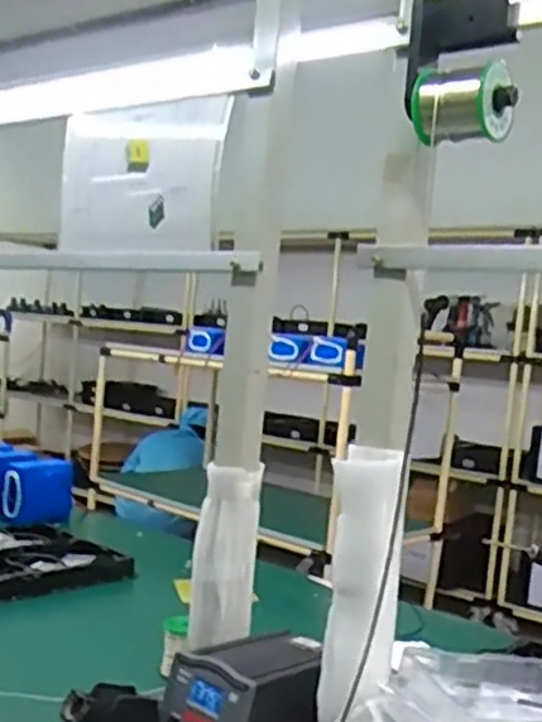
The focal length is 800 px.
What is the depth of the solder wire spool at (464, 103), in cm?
74.7
